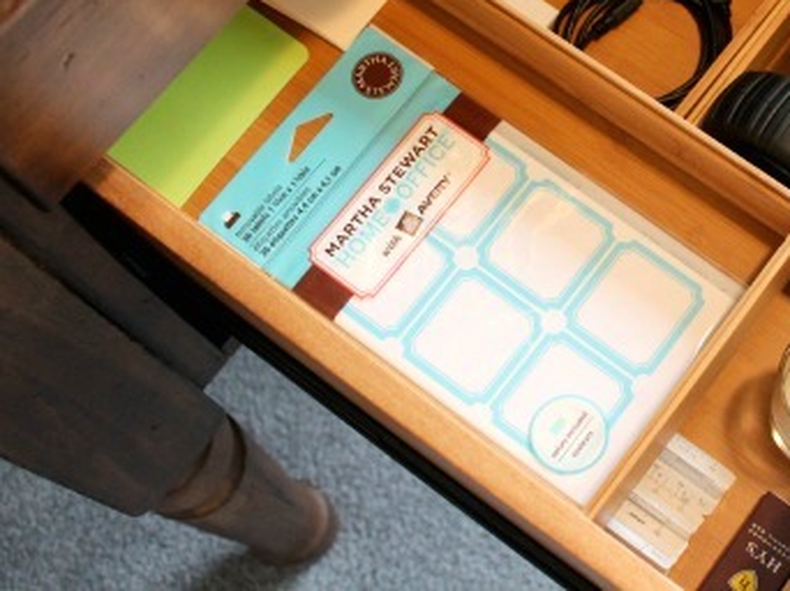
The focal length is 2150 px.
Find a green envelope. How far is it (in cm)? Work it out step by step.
Position in the image: (209, 105)
Edge pixels: (139, 178), (280, 31)
Apparent size = √((280 − 139)² + (178 − 31)²) = 204 px
Physical size ≈ 7.8 cm
Distance = focal length × physical size / apparent size = 2150 × 7.8 / 204 = 82.2 cm
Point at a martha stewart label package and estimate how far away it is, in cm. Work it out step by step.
Position in the image: (474, 264)
Edge pixels: (280, 130), (668, 393)
Apparent size = √((668 − 280)² + (393 − 130)²) = 469 px
Physical size ≈ 17.7 cm
Distance = focal length × physical size / apparent size = 2150 × 17.7 / 469 = 81.1 cm
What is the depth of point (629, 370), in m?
0.80
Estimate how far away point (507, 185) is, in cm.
82.3
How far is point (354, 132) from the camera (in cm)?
82.4
